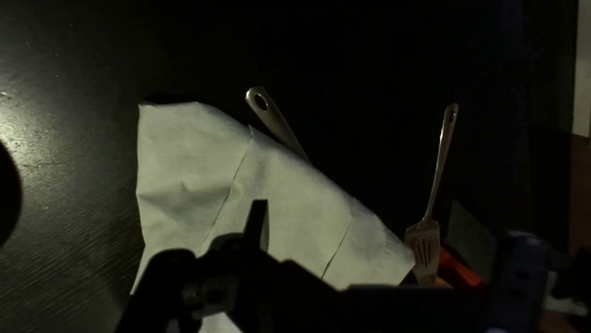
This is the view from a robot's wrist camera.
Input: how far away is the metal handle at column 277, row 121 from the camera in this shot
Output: Approx. 12.8 in.
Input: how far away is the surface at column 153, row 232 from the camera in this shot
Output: Approx. 12.4 in.
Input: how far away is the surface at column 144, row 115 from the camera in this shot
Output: Approx. 10.8 in.
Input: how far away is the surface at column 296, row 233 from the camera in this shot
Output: Approx. 14.7 in.
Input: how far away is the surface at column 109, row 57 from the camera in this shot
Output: Approx. 10.1 in.
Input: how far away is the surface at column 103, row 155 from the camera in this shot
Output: Approx. 11.0 in.
